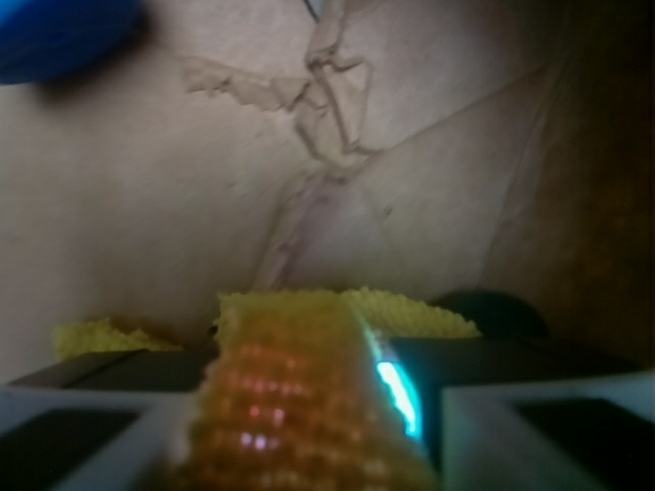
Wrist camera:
[request] How far into the scene is the surface at column 456, row 93, counting from the camera?
[reply] 0.077m
[request] How far into the scene is the surface at column 78, row 65, counting from the camera?
[reply] 0.062m
[request] How far into the scene is the surface at column 414, row 25, counting from the camera?
[reply] 0.072m
[request] How far into the scene is the surface at column 478, row 37, counting from the camera?
[reply] 0.074m
[request] How far into the scene is the surface at column 226, row 80, counting from the camera?
[reply] 0.071m
[request] How far into the scene is the surface at column 211, row 273, counting from the camera?
[reply] 0.080m
[request] What's the camera's distance to the surface at column 378, row 163?
[reply] 0.077m
